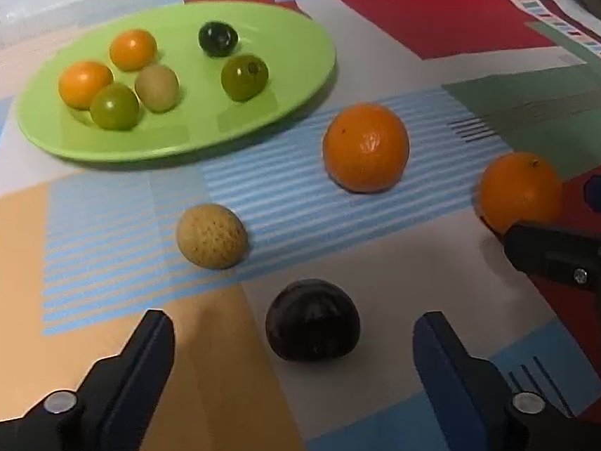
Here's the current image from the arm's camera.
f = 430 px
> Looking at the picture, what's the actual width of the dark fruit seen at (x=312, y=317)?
30 mm.
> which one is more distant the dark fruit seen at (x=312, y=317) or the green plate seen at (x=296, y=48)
The green plate.
